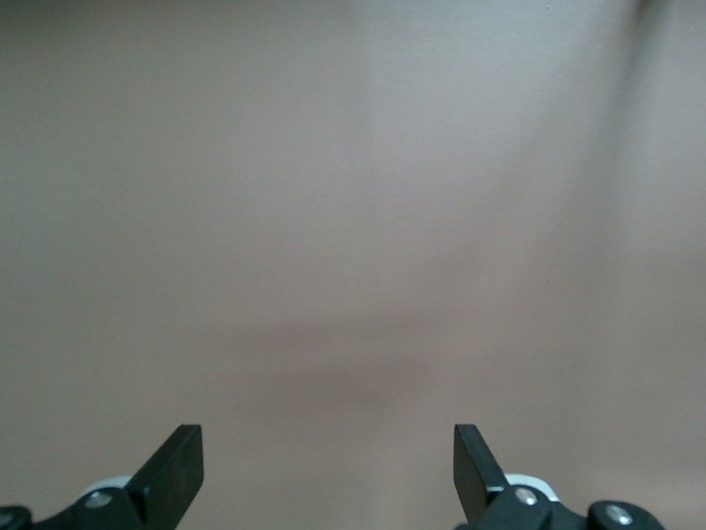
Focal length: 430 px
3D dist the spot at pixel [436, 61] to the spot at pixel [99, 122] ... 45.6 cm
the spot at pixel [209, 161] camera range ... 57.8 cm
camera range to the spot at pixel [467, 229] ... 60.3 cm
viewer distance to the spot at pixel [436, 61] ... 56.9 cm
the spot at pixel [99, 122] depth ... 56.5 cm
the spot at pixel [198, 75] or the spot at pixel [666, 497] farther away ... the spot at pixel [666, 497]
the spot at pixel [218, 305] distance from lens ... 60.8 cm
